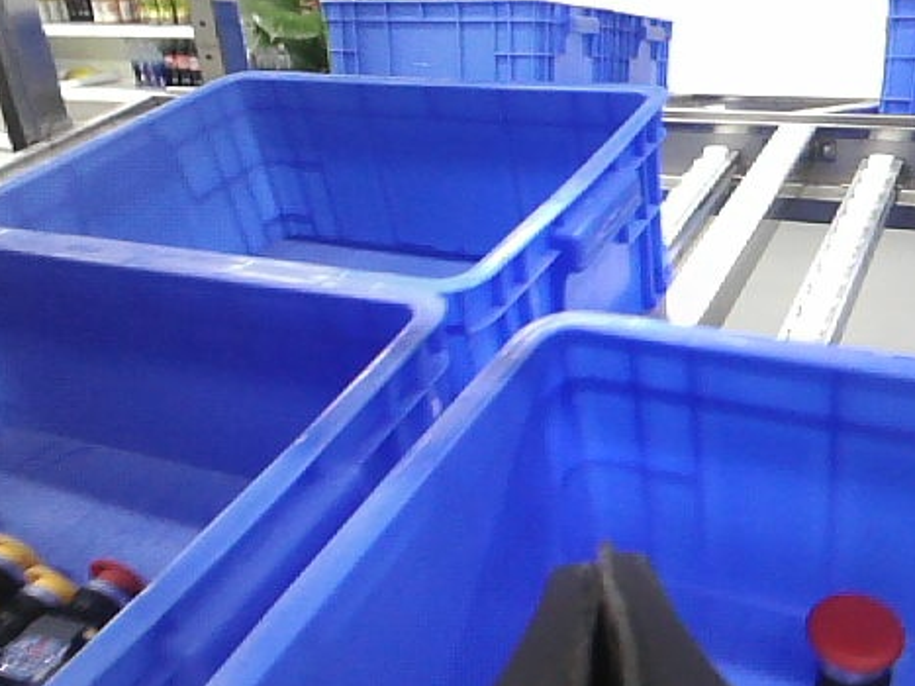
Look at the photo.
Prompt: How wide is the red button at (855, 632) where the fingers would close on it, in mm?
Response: 38 millimeters

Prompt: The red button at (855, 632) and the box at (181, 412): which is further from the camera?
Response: the box

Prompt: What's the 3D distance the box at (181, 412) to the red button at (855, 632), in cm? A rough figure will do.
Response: 43 centimeters

